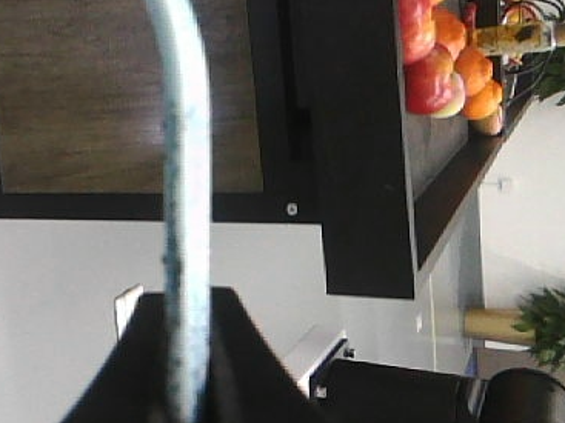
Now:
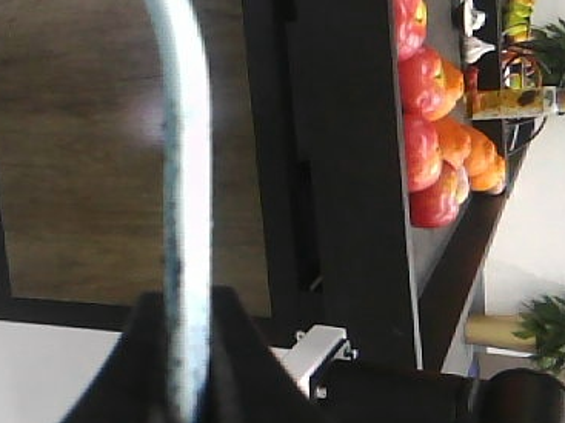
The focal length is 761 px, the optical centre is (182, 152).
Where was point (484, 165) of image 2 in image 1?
[480, 83]
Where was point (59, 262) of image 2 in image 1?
[49, 153]
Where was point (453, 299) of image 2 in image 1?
[447, 201]
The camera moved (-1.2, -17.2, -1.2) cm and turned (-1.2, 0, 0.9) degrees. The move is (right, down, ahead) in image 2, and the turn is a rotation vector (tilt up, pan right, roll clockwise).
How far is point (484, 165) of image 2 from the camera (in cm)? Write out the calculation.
Match in image 1: (480, 83)
Lens distortion: small
Corrected for the turn = (480, 83) rotated by (1.2, 0, -0.9) degrees = (479, 62)
Parallax in y = 62 - 165 = -103 px
Pixels from centre = 62 - 152 = -90 px
Depth = (focal length * move down - pixels from centre * move ahead) / parallax = (761 * (-17.2) - (-90) * (-1.2)) / (-103) = (-13089.2 - 108) / (-103) = -13197.2 / (-103) = 128.1 cm
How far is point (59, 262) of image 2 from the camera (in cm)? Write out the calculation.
Match in image 1: (49, 153)
Lens distortion: small
Corrected for the turn = (49, 153) rotated by (1.2, 0, -0.9) degrees = (49, 139)
Parallax in y = 139 - 262 = -123 px
Pixels from centre = 139 - 152 = -13 px
Depth = (focal length * move down - pixels from centre * move ahead) / parallax = (761 * (-17.2) - (-13) * (-1.2)) / (-123) = (-13089.2 - 15.6) / (-123) = -13104.8 / (-123) = 106.5 cm
